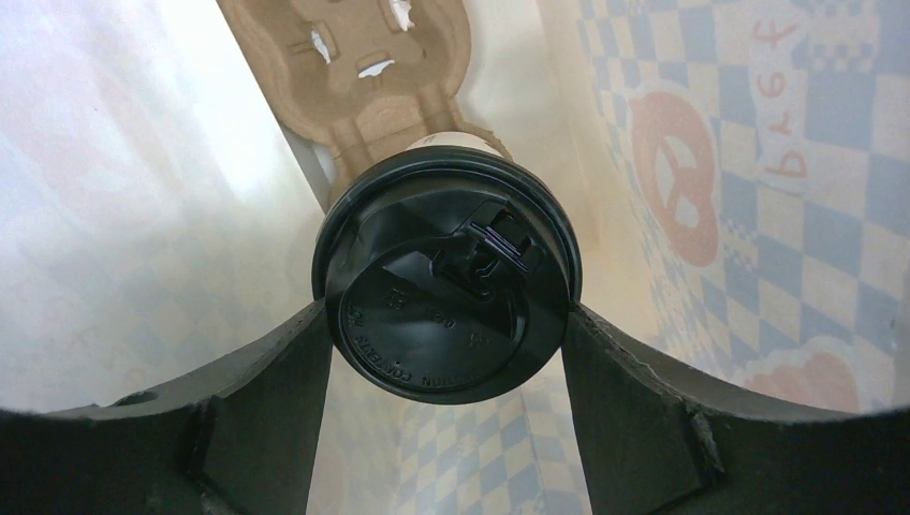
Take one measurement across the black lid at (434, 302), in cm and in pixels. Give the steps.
Real size ≈ 8.1 cm
Edges: (398, 393), (492, 156)
Apparent size = √((492 - 398)² + (393 - 156)²) = 255 px
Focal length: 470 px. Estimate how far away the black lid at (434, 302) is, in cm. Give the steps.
Depth = focal length × real size / apparent size = 470 × 8.1 / 255 = 14.9 cm
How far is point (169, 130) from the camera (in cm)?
23.3
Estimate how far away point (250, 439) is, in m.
0.09
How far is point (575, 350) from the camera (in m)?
0.13
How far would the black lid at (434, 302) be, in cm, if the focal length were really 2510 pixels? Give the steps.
Depth = focal length × real size / apparent size = 2510 × 8.1 / 255 = 79.7 cm
